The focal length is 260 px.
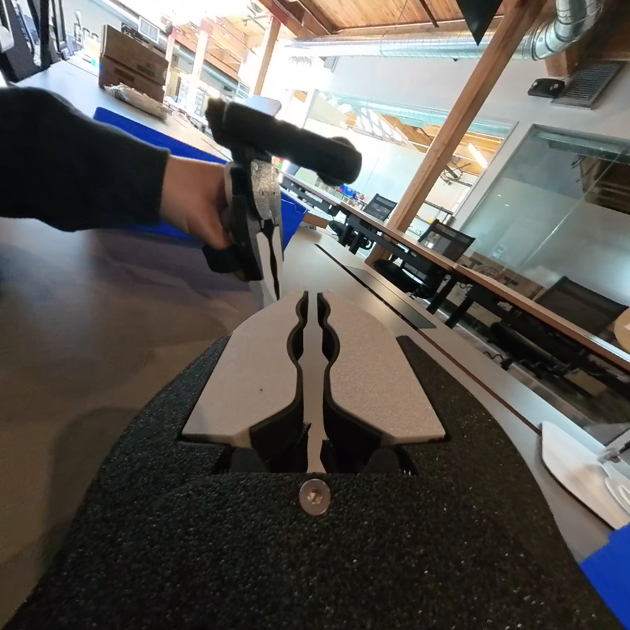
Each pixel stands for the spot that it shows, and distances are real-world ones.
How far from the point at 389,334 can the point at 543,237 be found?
4115mm

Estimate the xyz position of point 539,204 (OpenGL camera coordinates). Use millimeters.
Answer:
(2666, 1312, -3132)

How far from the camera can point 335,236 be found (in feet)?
15.598

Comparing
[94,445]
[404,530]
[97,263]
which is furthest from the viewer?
[97,263]

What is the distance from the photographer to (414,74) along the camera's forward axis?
422.0 cm

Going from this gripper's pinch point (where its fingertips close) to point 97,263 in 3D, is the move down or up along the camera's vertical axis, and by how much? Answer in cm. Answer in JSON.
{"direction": "up", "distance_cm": 3.9}

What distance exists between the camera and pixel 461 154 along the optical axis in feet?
12.977

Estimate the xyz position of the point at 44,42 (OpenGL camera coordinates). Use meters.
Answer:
(-1.016, 1.023, -0.992)

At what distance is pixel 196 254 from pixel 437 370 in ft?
1.196

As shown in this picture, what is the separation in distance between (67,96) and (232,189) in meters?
1.096

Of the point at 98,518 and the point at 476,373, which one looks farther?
the point at 476,373

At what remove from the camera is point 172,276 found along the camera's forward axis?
0.296m

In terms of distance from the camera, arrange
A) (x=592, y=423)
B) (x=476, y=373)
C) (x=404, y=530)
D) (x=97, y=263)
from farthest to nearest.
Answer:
(x=592, y=423) > (x=476, y=373) > (x=97, y=263) > (x=404, y=530)

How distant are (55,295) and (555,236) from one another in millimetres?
4178

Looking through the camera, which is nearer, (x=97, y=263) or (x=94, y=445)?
(x=94, y=445)

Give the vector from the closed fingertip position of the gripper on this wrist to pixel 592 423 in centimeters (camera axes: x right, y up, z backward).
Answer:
(289.0, -113.9, -260.8)

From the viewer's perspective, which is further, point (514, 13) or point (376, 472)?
point (514, 13)

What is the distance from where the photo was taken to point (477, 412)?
6.7 cm

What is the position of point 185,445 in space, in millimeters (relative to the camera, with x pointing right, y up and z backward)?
(-30, -30, -61)

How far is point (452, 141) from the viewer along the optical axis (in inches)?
101.65

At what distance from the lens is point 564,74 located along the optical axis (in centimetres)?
285.1

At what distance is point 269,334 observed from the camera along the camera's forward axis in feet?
0.309

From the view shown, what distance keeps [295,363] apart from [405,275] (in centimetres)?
258.5

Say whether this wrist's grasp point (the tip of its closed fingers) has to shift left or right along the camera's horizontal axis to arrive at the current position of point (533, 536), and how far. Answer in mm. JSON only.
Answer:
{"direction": "right", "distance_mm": 39}

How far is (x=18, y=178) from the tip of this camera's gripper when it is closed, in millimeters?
216

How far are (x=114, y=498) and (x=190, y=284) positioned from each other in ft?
0.898

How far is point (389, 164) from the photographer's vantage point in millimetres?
4658
